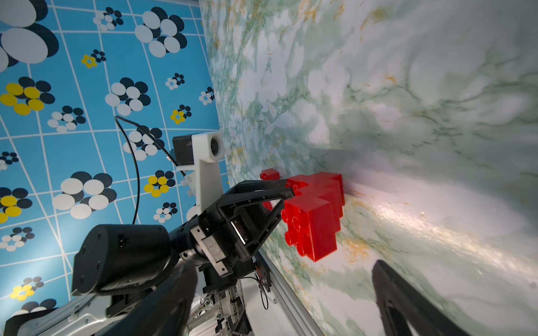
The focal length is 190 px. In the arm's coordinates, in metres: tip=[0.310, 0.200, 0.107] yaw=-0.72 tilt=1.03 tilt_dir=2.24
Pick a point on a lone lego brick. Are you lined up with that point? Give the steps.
Lone lego brick: at (270, 174)
Going straight down, the gripper lands at: (392, 214)
Gap right in the image ≈ -0.183 m
Gap up in the image ≈ -0.026 m (measured parallel to the ground, though from here the point appears above the landing spot)
Image right, in the arm's axes = (cos(yaw), sin(yaw)) = (cos(-0.72), sin(-0.72)) = (0.752, -0.659)
Image up, in the arm's axes = (-sin(yaw), cos(yaw)) = (0.659, 0.752)
Move = gap right * image right + gap up * image up = -0.183 * (0.752, -0.659) + (-0.026) * (0.659, 0.752) = (-0.155, 0.101) m
Target = tip + move = (0.310, 0.200) + (-0.155, 0.101) = (0.155, 0.301) m
Distance to move = sqrt((-0.155)^2 + 0.101^2) = 0.185 m
Lined up (within 0.02 m)? 0.185 >= 0.02, so no
